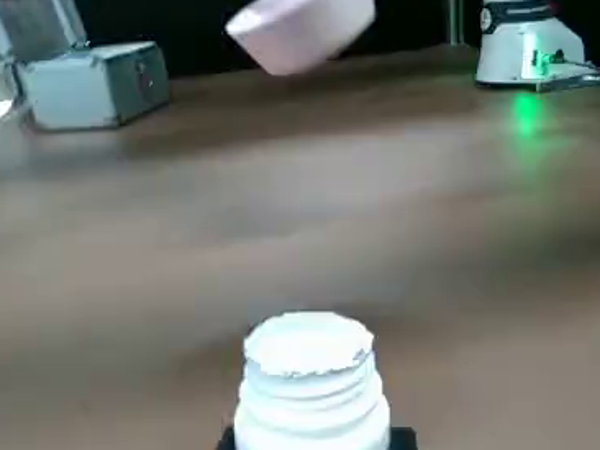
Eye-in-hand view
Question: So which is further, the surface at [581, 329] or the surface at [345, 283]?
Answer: The surface at [345, 283]

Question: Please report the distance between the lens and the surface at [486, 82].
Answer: 117.0 cm

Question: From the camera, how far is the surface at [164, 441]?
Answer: 34.5 cm

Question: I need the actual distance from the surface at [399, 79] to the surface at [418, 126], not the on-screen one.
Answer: 42.8 cm

